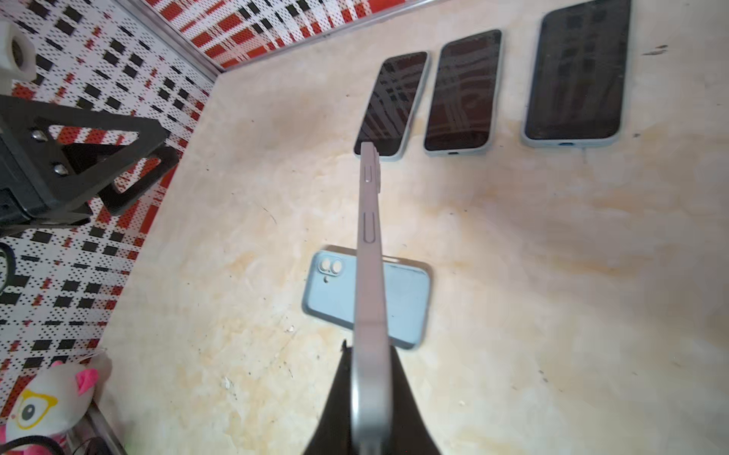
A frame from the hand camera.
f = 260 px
What's the z-distance of the phone at (370, 276) from the camera?
7.6cm
Depth of the spot at (636, 360) from the viewer?
16.9cm
Range to the spot at (542, 230)?
21.8cm
What depth does the camera see the spot at (150, 307) at?
47.1cm
How far would I have to move to get from the spot at (150, 307) to the spot at (542, 230) in a straight line?
62.4cm
Which is further into the scene, the spot at (169, 386) or the spot at (659, 376)?
the spot at (169, 386)
Based on this photo, what's the distance between the spot at (636, 360) and the phone at (370, 276)?
21.3cm
